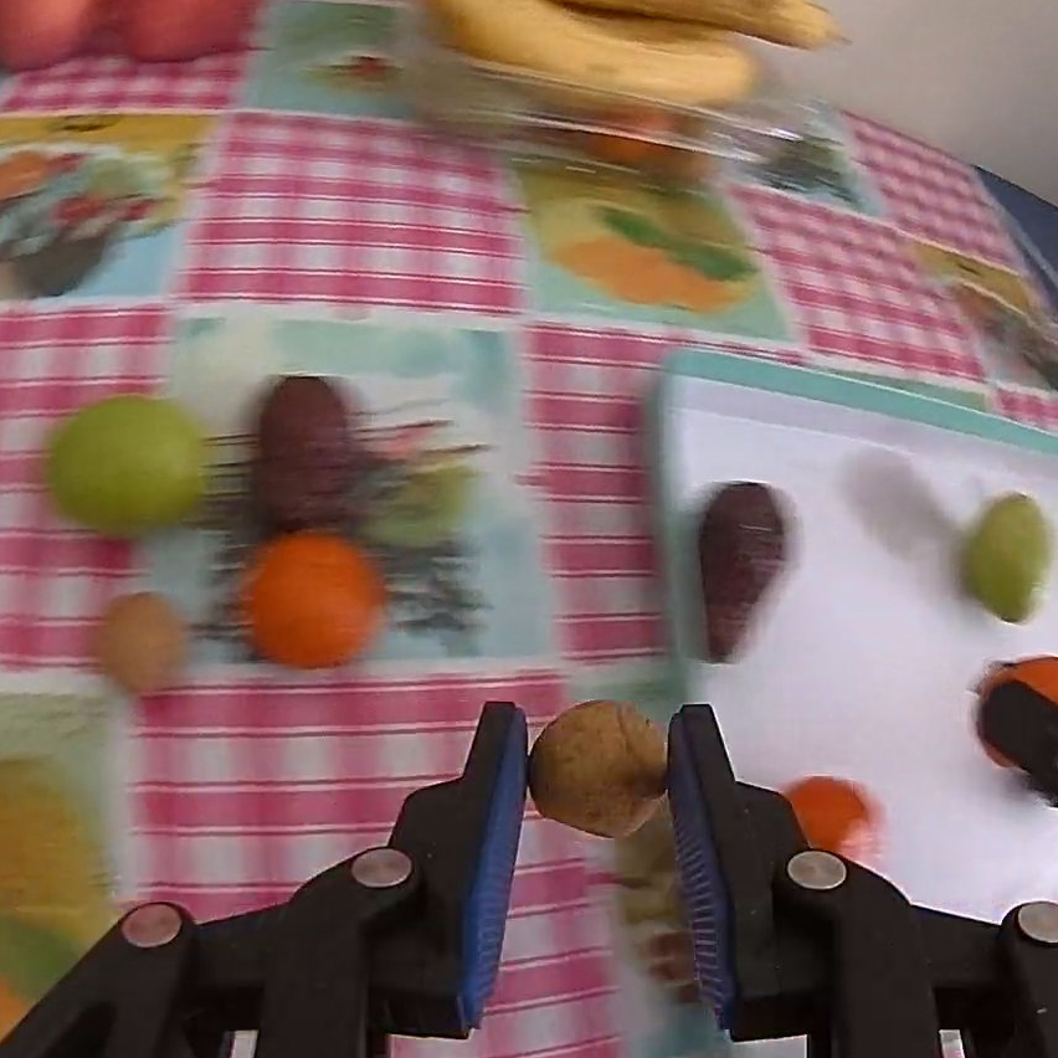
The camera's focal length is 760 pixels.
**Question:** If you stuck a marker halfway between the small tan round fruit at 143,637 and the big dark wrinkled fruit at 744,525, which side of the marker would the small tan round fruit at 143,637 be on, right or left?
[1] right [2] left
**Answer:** [2] left

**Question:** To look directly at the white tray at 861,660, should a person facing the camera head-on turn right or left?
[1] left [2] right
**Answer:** [1] left

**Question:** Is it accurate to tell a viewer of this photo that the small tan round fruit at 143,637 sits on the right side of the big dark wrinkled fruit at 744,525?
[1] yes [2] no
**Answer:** [2] no

